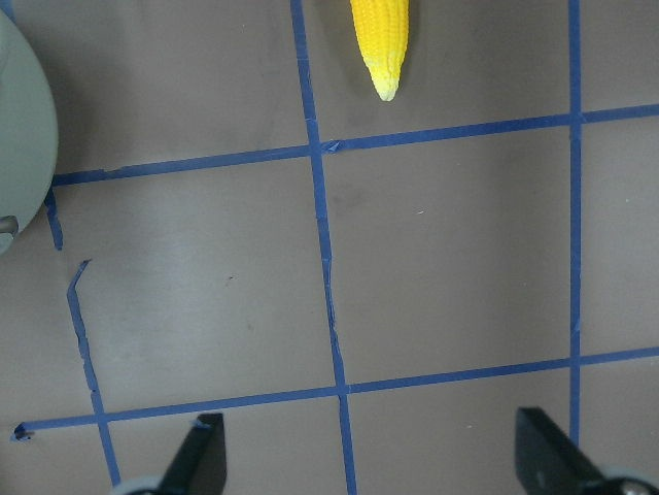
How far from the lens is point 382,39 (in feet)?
1.23

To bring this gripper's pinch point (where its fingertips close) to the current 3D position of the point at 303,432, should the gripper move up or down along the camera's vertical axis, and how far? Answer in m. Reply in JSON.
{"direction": "down", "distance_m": 0.131}

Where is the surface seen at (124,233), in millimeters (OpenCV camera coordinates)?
(-191, -14, 441)

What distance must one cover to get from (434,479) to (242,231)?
331 millimetres

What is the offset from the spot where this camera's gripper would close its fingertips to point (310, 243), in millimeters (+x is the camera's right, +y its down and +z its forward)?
(-31, -63, 289)

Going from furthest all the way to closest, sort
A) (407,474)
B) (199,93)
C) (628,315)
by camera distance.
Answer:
(407,474), (628,315), (199,93)

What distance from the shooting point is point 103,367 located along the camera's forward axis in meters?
0.47

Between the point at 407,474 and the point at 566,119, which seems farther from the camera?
the point at 407,474

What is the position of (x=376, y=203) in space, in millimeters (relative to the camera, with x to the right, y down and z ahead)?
(42, -42, 442)

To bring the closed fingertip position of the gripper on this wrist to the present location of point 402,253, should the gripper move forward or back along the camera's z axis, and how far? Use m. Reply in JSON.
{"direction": "forward", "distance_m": 0.293}

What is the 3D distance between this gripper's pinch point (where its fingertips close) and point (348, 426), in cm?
35.4

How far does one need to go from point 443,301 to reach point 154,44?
1.143ft

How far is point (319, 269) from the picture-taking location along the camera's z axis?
1.492ft

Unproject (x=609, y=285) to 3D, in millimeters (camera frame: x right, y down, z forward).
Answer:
(273, 35, 468)

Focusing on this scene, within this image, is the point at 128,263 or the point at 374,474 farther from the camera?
the point at 374,474

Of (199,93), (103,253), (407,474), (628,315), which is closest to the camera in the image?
(199,93)

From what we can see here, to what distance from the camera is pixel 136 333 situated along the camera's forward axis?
463mm

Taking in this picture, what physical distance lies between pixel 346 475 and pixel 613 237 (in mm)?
360

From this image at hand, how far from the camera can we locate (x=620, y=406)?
49.8cm

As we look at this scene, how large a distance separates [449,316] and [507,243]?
3.48 inches

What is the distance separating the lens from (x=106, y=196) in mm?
433

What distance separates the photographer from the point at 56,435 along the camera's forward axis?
484mm

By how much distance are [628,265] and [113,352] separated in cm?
50.9

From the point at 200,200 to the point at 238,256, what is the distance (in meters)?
0.06

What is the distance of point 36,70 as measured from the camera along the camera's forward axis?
14.86 inches

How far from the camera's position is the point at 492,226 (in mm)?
451

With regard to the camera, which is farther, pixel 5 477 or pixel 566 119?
pixel 5 477
